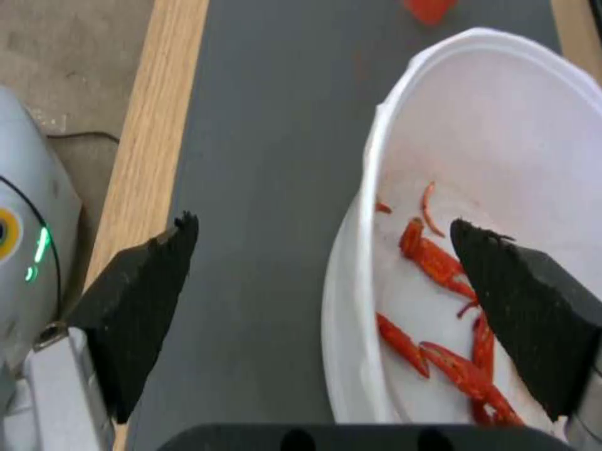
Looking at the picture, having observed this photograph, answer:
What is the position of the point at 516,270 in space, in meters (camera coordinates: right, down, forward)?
(0.064, 0.010, 0.090)

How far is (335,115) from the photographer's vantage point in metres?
0.240

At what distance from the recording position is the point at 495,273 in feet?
0.325

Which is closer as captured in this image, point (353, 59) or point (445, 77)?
point (445, 77)

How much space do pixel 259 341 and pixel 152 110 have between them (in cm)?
13.2

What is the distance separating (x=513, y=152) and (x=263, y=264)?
178 millimetres

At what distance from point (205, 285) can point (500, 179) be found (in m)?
0.210

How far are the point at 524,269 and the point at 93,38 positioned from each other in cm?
117.8

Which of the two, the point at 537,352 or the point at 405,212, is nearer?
the point at 537,352

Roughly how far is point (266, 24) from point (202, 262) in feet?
0.511

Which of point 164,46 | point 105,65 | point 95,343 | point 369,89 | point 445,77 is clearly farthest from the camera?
point 105,65

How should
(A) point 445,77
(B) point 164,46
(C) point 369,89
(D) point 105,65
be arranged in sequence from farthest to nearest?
(D) point 105,65 > (C) point 369,89 > (B) point 164,46 > (A) point 445,77

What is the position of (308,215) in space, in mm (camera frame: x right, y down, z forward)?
(5, -6, 211)

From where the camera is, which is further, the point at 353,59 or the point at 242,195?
the point at 353,59

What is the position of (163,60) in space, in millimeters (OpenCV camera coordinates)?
(-97, -86, 210)

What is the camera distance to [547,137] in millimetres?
194

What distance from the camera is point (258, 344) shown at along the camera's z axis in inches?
7.05

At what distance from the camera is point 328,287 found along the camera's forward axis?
199mm

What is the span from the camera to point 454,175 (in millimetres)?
231

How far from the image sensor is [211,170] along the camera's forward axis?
0.199 m

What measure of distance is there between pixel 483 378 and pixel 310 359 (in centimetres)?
11.7

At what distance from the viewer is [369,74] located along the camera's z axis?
0.862 feet

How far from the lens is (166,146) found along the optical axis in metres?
0.196
